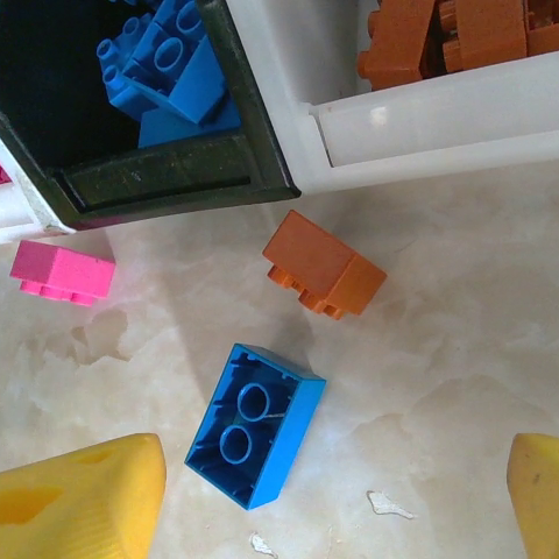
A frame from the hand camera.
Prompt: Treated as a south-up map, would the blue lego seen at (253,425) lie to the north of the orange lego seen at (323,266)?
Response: yes

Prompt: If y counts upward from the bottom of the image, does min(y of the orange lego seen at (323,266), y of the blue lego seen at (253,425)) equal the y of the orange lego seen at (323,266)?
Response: no

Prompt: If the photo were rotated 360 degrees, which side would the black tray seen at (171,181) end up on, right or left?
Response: left

